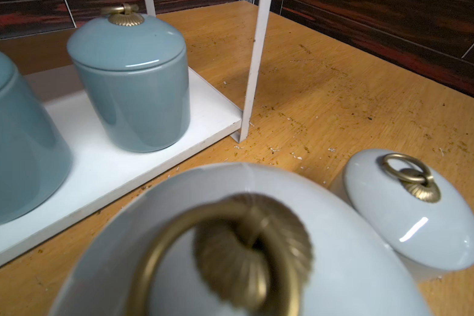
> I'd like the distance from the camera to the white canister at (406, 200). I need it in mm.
~111 mm
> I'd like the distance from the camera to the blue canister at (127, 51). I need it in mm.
~119 mm
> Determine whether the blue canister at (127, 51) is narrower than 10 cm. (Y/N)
Y
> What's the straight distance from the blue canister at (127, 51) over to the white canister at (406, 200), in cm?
~17.5 cm
